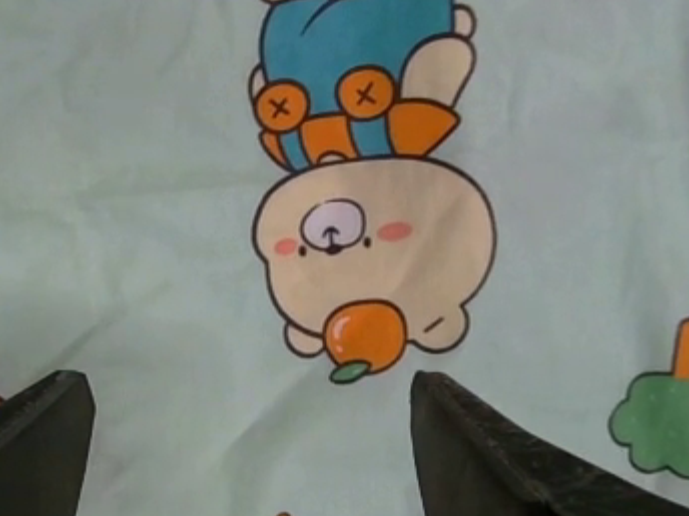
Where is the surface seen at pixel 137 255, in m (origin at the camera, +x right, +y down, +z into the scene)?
(-0.059, -0.001, 0.217)

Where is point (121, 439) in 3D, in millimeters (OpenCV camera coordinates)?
(-66, 54, 224)

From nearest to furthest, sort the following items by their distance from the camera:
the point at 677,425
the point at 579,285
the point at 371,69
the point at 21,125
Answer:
the point at 21,125, the point at 371,69, the point at 579,285, the point at 677,425

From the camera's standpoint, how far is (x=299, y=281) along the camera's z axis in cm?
23.4

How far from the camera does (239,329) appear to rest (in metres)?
0.230

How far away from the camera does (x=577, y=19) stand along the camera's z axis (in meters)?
0.248

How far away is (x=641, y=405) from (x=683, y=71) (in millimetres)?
112

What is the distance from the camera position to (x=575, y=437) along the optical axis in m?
0.275

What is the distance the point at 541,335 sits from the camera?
0.263m

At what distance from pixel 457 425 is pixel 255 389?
131 millimetres

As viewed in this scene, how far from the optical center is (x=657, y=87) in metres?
0.260

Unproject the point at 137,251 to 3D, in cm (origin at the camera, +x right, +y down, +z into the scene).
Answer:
(-5.9, -0.2, 21.7)

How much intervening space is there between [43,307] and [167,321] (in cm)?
3.5

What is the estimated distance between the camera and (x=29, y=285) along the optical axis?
8.23 inches

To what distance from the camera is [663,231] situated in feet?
0.883

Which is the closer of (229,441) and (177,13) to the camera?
(177,13)

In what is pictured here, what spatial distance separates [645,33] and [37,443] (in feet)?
0.730

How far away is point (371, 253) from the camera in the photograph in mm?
240

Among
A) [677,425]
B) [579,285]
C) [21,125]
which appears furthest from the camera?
[677,425]

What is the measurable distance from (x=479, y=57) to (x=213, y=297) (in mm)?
106

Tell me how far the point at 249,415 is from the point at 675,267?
5.96 inches

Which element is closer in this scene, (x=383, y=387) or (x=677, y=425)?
(x=383, y=387)

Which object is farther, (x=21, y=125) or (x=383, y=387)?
(x=383, y=387)
